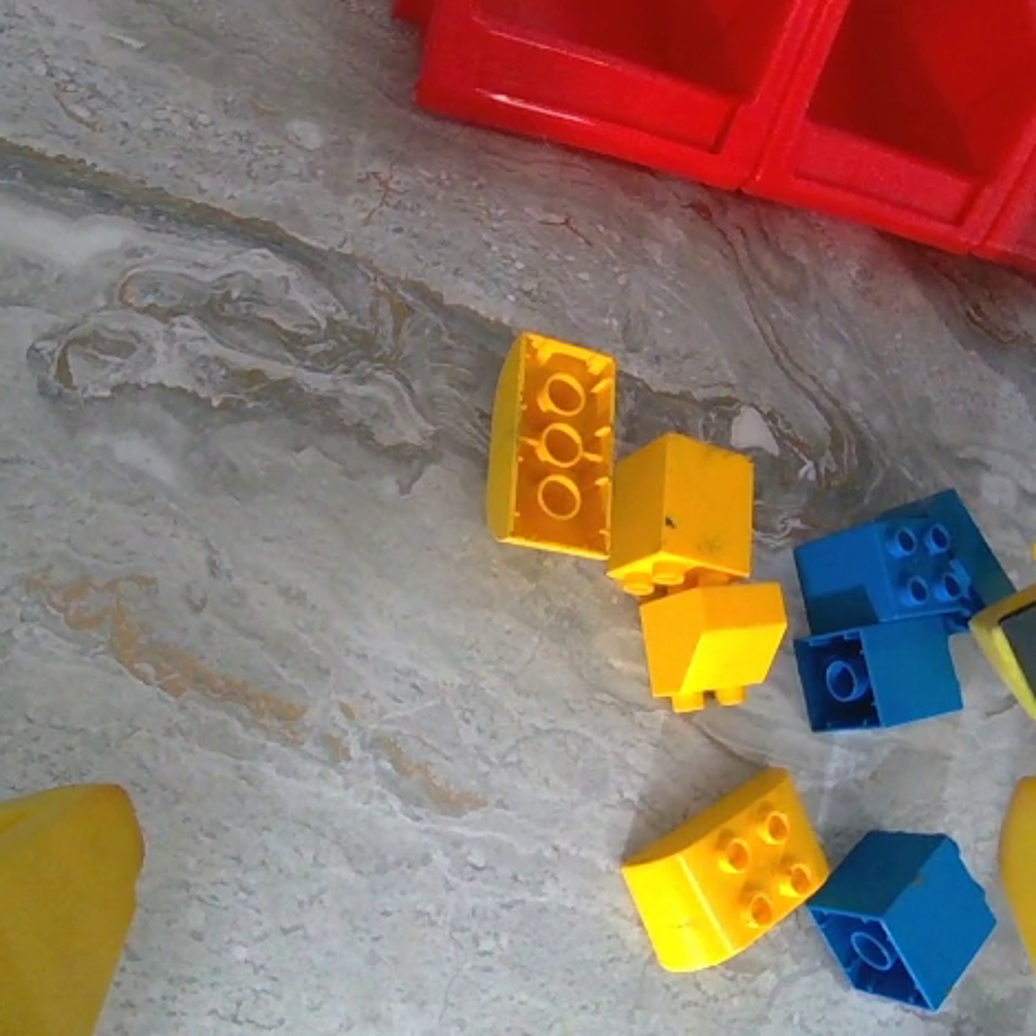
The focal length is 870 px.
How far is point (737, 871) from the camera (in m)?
0.237
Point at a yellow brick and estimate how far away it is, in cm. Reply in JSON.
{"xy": [721, 880], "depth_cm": 23.7}
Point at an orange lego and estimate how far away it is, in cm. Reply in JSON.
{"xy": [554, 402], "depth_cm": 25.9}
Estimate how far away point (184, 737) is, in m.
0.206
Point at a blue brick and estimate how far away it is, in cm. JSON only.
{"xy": [922, 560], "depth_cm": 28.3}
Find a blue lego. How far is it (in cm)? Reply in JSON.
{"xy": [902, 915], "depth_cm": 24.7}
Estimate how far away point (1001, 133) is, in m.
0.339
